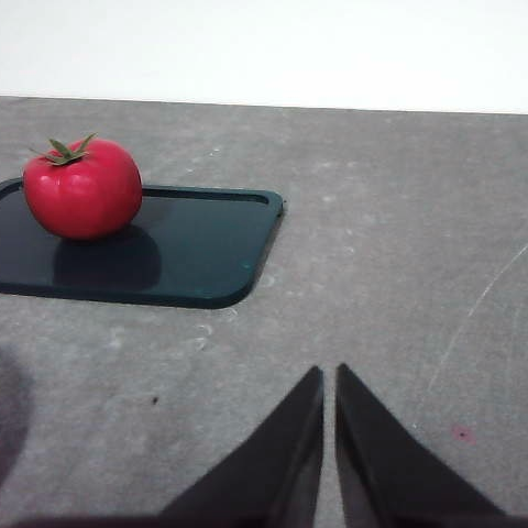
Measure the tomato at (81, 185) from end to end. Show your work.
Real span: about 7.5 cm
Endpoints: (76, 142), (89, 239)
Span in the image = sqrt((89 - 76)^2 + (239 - 142)^2) = 98 px
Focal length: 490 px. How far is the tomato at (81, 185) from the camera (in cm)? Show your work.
Depth = focal length * real span / span in the image = 490 * 7.5 / 98 = 37.5 cm
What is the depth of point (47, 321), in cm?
31.6
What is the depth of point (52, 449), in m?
0.24
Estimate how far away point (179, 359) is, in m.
0.29
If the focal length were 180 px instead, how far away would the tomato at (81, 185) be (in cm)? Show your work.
Depth = focal length * real span / span in the image = 180 * 7.5 / 98 = 13.8 cm
